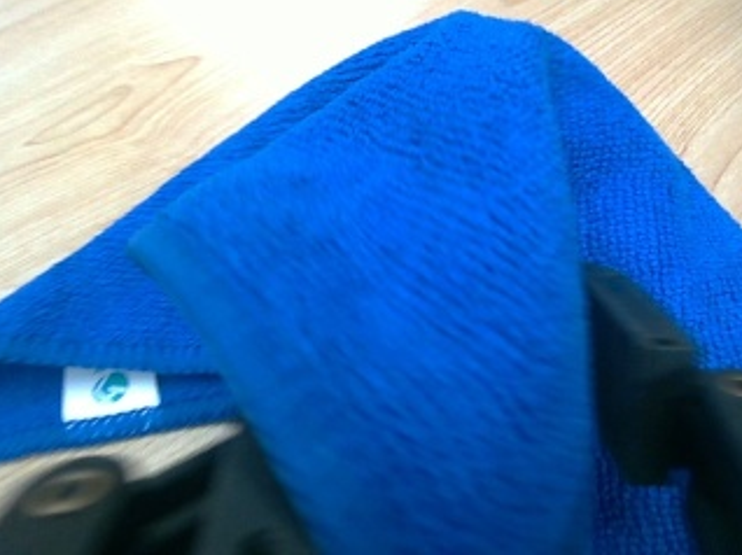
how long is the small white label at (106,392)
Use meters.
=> It's about 0.017 meters long.
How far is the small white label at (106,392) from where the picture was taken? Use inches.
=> It's roughly 3.8 inches from the lens.
